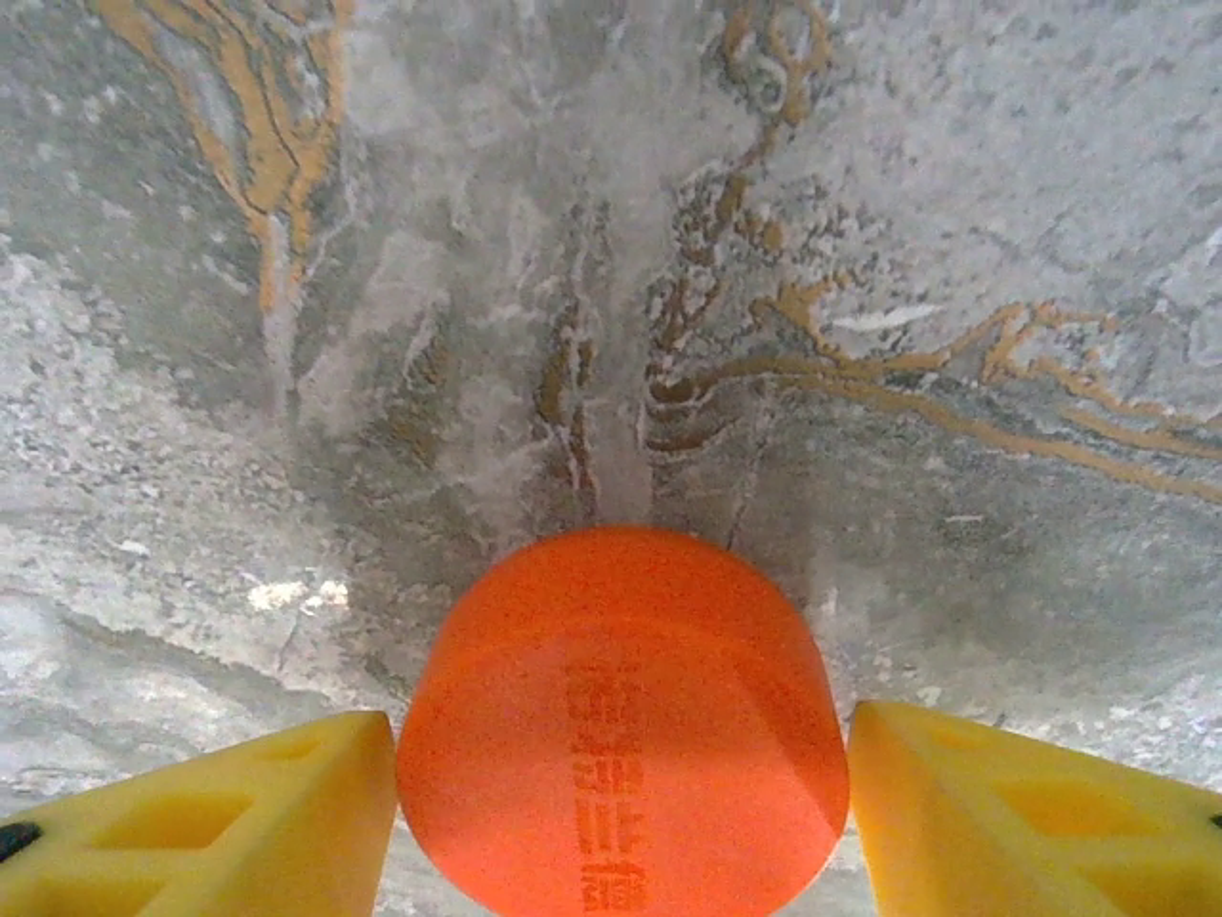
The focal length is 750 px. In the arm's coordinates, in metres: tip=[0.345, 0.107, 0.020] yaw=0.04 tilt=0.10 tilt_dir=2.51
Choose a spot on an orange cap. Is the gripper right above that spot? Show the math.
Orange cap: pixel (621, 726)
Going straight down, the gripper lands at: (621, 741)
Offset right in the image ≈ 0.002 m
Offset up in the image ≈ 0.014 m
Image right, in the arm's axes = (cos(yaw), sin(yaw)) = (cos(0.04), sin(0.04)) = (0.999, 0.040)
Image up, in the arm's axes = (-sin(yaw), cos(yaw)) = (-0.040, 0.999)
Move = offset right · image right + offset up · image up = 0.002 · (0.999, 0.040) + 0.014 · (-0.040, 0.999) = (0.001, 0.014) m
New position = tip + move = (0.345, 0.107) + (0.001, 0.014) = (0.346, 0.121) m
Distance to move = √(0.001² + 0.014²) = 0.014 m
Lined up (within 0.02 m)? 0.014 < 0.02, so yes
